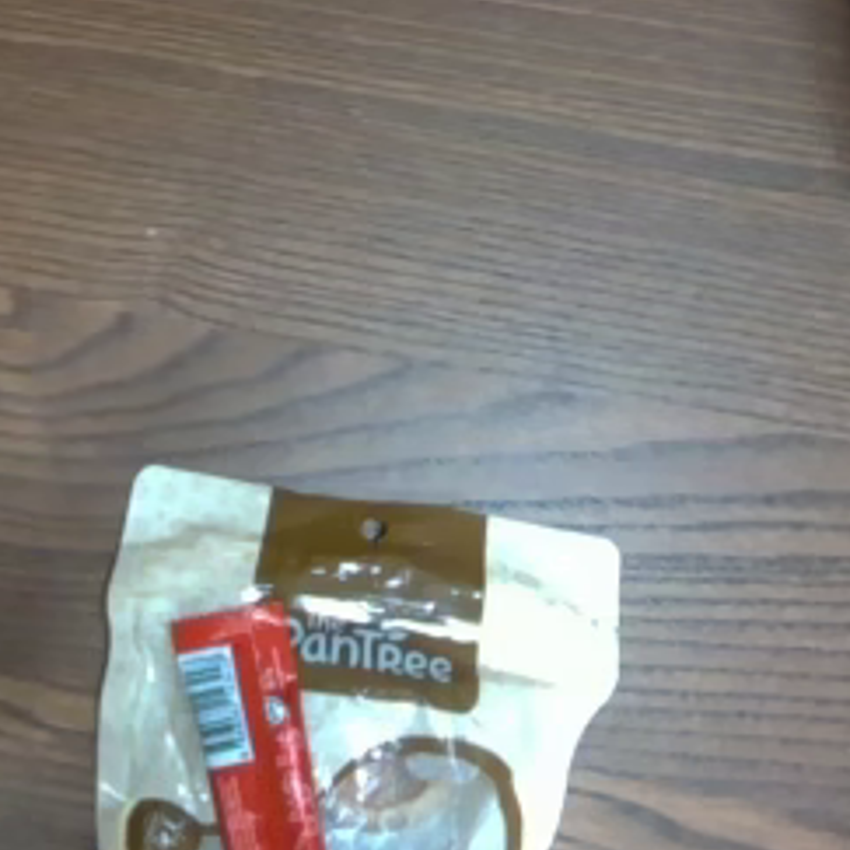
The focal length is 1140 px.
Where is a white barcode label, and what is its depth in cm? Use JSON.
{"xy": [204, 666], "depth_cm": 32.7}
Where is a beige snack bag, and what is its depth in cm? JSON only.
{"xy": [452, 606], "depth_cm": 34.6}
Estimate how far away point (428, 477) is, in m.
0.369
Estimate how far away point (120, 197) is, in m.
0.385
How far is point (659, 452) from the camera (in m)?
0.371
